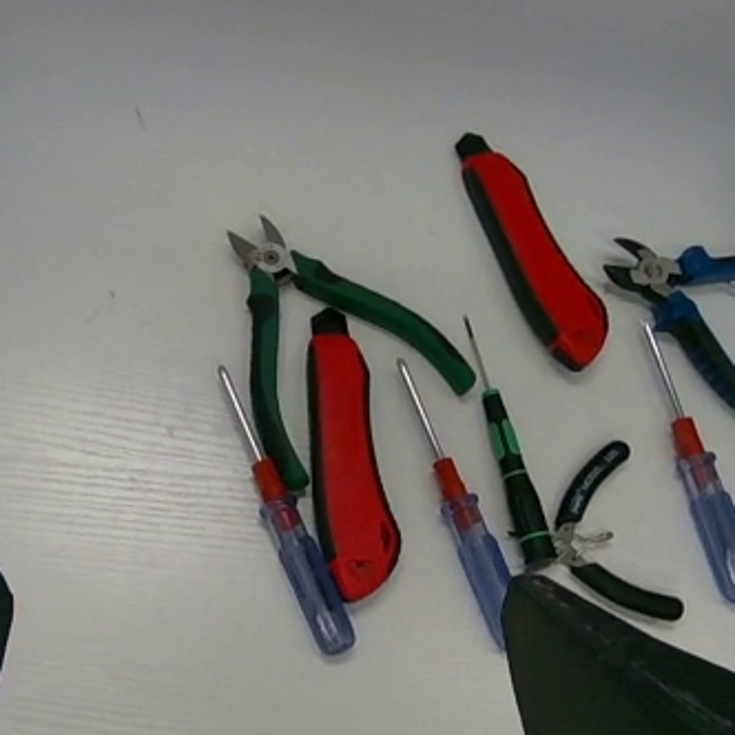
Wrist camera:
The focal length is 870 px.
Q: From the camera's angle, does the blue screwdriver at pixel x=481, y=556 head right if it's pushed away from the green pliers at pixel x=275, y=266?
A: Yes.
Q: Judging by the camera image, is 'the gripper is not to the left of the blue screwdriver at pixel x=481, y=556' false or true?
A: False.
